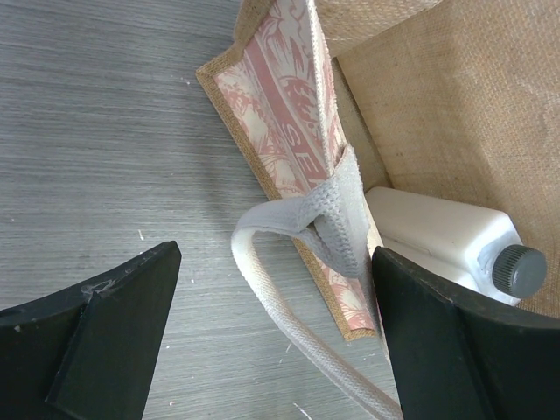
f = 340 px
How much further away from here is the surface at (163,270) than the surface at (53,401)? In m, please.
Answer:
0.06
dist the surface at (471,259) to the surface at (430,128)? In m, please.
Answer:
0.10
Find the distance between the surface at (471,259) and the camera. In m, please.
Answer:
0.24
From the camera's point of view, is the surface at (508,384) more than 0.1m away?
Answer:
No
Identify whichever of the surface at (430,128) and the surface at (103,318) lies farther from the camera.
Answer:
surface at (430,128)
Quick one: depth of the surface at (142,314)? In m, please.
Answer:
0.11
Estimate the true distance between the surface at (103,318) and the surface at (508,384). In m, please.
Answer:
0.09
